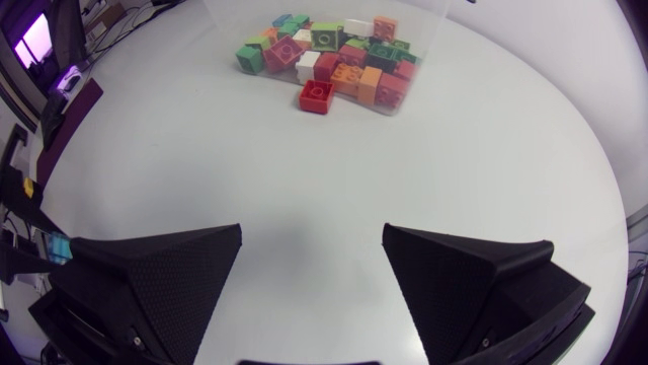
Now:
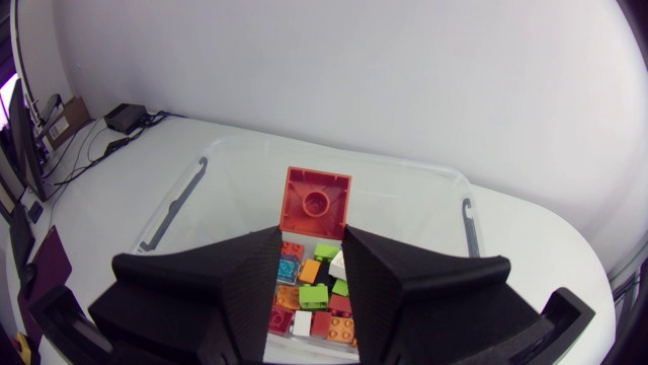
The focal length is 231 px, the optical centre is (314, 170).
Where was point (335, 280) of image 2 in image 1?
[351, 37]
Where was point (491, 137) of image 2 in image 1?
out of view
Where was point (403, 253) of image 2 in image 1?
on the gripper
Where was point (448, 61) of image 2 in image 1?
out of view
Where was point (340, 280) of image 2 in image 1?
[358, 38]
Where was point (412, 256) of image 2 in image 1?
on the gripper
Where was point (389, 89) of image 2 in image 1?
out of view
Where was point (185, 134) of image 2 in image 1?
out of view
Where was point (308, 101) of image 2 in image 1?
out of view
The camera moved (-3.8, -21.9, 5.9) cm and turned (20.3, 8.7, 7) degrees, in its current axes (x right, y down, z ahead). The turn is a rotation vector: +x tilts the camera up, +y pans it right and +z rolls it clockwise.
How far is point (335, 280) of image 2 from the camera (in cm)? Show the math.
In image 1: (351, 37)
Lens distortion: too large to triangulate
Estimated depth: about 27.2 cm
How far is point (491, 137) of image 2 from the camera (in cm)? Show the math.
In image 1: out of view, so can't triangulate
Estimated depth: about 35.7 cm
